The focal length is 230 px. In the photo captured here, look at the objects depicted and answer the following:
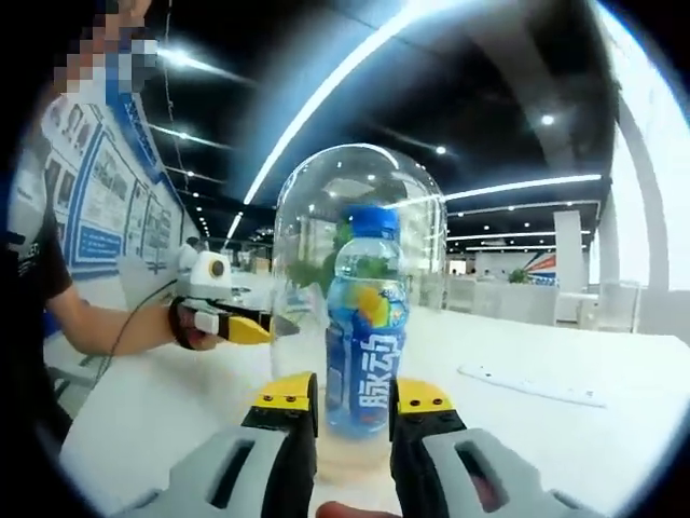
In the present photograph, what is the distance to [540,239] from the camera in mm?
4097

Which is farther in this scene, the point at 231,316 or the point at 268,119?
the point at 268,119

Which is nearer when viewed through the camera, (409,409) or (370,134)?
(409,409)

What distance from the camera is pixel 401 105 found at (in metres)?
2.156

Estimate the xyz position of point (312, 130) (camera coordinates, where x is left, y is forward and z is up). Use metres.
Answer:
(0.593, 2.768, 1.899)

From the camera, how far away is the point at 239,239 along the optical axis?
519.7cm

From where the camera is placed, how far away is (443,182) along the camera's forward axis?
3.640 m

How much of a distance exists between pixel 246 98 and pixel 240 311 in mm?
2968

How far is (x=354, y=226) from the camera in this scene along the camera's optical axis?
18.4cm

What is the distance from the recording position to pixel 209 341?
0.241m

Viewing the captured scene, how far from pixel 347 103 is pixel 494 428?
9.720ft

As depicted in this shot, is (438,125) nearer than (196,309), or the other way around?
(196,309)

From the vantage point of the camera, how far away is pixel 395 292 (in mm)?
167

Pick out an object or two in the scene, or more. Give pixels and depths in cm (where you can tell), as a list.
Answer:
- flat sheet [528,385]: 25.4 cm
- table [604,432]
- dome [356,248]: 17.8 cm

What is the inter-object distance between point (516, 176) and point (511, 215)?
4.872 feet

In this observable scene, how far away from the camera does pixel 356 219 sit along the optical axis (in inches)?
7.21

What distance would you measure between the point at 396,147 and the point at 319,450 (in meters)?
3.462

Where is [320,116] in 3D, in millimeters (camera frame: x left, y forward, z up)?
(435, 2477, 1930)
